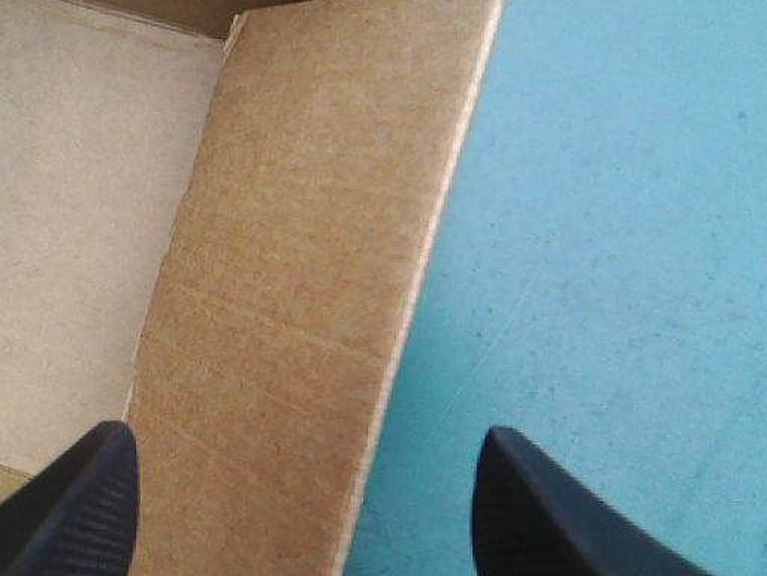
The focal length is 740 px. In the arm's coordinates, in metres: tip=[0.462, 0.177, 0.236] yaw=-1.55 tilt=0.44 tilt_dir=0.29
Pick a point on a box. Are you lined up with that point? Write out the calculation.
Box: pixel (108, 204)
Going straight down, the gripper lands at: (350, 397)
Offset right in the image: about -0.093 m
Offset up in the image: about 0.071 m
Image right, in the arm's axes = (cos(yaw), sin(yaw)) = (cos(-1.55), sin(-1.55)) = (0.021, -1.000)
Image up, in the arm's axes = (-sin(yaw), cos(yaw)) = (1.000, 0.021)
Move = offset right * image right + offset up * image up = -0.093 * (0.021, -1.000) + 0.071 * (1.000, 0.021) = (0.069, 0.094) m
Target = tip + move = (0.462, 0.177) + (0.069, 0.094) = (0.531, 0.271) m
Length of the move = sqrt(0.069^2 + 0.094^2) = 0.117 m
Lined up (within 0.02 m)? 0.117 >= 0.02, so no
